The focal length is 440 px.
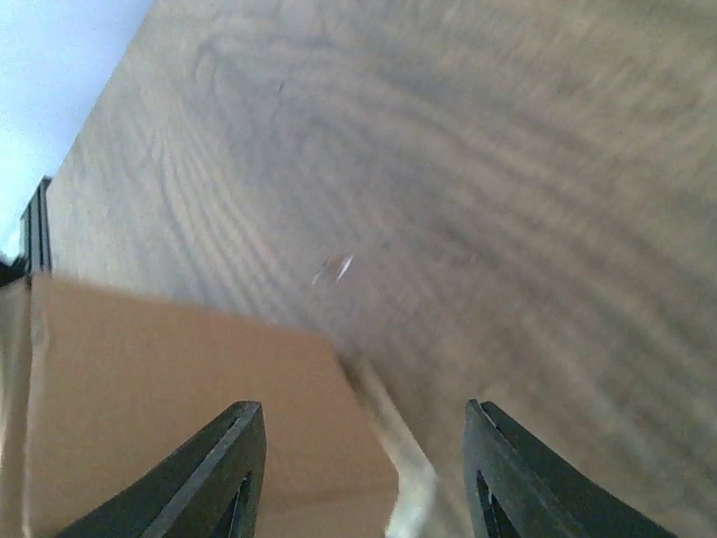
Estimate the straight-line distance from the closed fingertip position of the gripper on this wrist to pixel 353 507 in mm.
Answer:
47

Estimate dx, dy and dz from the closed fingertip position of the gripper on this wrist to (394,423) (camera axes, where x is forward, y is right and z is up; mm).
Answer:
(62, 12, -21)

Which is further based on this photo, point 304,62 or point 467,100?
point 304,62

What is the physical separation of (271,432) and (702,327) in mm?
117

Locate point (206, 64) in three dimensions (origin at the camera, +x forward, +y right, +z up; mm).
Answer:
(357, -123, 168)

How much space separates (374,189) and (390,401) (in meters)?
0.09

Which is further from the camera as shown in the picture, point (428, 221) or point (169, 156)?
point (169, 156)

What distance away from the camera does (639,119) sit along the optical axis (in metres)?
0.13

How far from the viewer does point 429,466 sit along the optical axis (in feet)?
0.47

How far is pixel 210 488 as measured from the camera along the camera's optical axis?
0.204ft

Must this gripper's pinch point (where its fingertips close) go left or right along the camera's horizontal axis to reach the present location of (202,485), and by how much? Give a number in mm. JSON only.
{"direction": "left", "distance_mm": 23}

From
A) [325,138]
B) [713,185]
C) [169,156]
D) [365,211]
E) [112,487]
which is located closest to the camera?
[112,487]

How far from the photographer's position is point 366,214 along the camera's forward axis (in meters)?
0.20

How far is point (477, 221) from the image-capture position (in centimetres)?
15.9

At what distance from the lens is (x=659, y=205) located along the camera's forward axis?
0.406 ft

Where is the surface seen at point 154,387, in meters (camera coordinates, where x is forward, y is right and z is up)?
(0.108, -0.050, -0.029)

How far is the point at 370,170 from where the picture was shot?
0.20 meters

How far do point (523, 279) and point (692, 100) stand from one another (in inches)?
2.76

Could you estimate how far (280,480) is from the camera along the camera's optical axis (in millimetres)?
110

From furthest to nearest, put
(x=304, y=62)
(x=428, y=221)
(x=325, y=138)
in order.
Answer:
(x=304, y=62), (x=325, y=138), (x=428, y=221)

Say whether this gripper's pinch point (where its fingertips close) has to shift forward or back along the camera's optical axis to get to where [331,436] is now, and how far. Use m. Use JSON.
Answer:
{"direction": "forward", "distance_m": 0.043}

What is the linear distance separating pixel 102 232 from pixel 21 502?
0.38m

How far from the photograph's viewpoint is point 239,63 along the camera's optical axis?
0.32 meters

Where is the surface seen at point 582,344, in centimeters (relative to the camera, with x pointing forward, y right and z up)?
(12.6, 6.6, -2.2)

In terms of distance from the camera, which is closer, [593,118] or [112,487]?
[112,487]

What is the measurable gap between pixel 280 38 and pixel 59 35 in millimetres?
412

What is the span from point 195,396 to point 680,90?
0.539 feet
